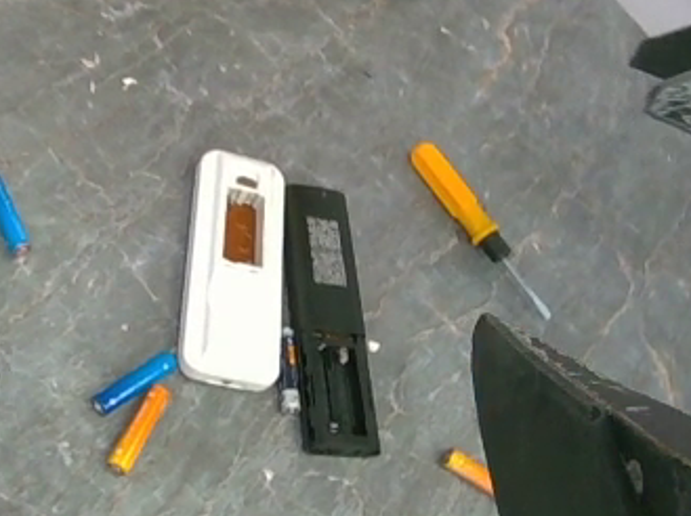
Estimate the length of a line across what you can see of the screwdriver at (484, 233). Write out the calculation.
Physical span ~ 13.1 cm
Opposite edges: (418, 147), (549, 317)
Span in pixels = sqrt((549 - 418)**2 + (317 - 147)**2) = 215 px
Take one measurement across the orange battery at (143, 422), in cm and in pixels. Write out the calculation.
Physical span ~ 4.3 cm
Opposite edges: (116, 470), (164, 386)
Span in pixels = sqrt((164 - 116)**2 + (470 - 386)**2) = 97 px
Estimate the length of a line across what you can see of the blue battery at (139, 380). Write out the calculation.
Physical span ~ 4.3 cm
Opposite edges: (98, 408), (175, 357)
Span in pixels = sqrt((175 - 98)**2 + (408 - 357)**2) = 92 px
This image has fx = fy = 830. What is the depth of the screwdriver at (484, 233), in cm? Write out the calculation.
Depth = focal length * physical span / span in pixels = 830 * 13.1 / 215 = 50.6 cm
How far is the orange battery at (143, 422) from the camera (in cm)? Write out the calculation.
Depth = focal length * physical span / span in pixels = 830 * 4.3 / 97 = 36.8 cm
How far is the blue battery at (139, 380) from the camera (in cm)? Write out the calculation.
Depth = focal length * physical span / span in pixels = 830 * 4.3 / 92 = 38.8 cm
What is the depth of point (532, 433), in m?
0.118
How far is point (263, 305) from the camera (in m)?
0.404
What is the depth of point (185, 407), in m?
0.383
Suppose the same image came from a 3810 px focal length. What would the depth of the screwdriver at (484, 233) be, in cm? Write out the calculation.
Depth = focal length * physical span / span in pixels = 3810 * 13.1 / 215 = 232.1 cm
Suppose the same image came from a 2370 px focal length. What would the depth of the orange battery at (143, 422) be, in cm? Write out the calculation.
Depth = focal length * physical span / span in pixels = 2370 * 4.3 / 97 = 105.1 cm
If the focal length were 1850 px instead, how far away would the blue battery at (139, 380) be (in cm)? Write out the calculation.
Depth = focal length * physical span / span in pixels = 1850 * 4.3 / 92 = 86.5 cm
